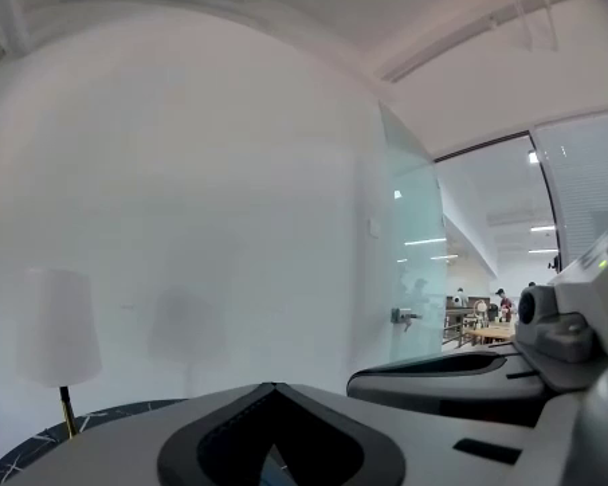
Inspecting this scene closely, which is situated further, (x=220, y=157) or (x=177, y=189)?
(x=220, y=157)

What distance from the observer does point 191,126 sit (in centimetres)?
62.8

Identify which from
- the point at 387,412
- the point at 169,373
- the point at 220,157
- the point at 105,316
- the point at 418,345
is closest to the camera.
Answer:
the point at 387,412

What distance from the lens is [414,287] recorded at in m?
1.21

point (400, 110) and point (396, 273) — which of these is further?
point (400, 110)

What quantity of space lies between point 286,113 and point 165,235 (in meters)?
0.76

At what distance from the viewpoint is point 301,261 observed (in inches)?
31.04

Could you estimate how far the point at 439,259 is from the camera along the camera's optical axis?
1.44 metres

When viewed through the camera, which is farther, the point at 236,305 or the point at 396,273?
the point at 396,273

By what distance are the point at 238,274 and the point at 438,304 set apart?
145.1 cm

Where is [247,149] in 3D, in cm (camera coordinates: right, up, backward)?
(-20.3, 36.2, -74.1)

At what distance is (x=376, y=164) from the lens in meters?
1.23

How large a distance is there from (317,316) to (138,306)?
64.3cm

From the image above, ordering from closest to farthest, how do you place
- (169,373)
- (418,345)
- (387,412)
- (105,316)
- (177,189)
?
(387,412) → (105,316) → (169,373) → (177,189) → (418,345)

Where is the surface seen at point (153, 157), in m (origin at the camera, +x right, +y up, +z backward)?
(-0.462, 0.296, -0.537)

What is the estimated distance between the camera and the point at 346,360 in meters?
0.85

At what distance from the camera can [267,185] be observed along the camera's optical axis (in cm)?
76.1

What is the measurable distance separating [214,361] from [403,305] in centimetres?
106.2

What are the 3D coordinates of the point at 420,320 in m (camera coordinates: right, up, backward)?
(0.739, -0.447, -1.137)

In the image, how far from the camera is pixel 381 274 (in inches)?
42.56

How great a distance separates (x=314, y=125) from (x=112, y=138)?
859 mm

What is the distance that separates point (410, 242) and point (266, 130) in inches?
39.52

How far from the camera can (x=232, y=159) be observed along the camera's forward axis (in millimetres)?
698
